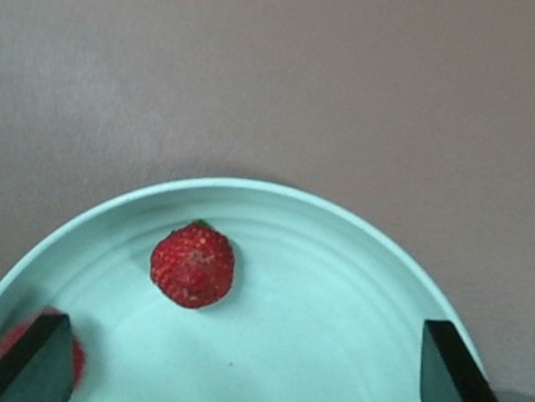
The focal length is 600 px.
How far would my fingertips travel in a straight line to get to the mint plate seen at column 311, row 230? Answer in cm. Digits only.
7.3
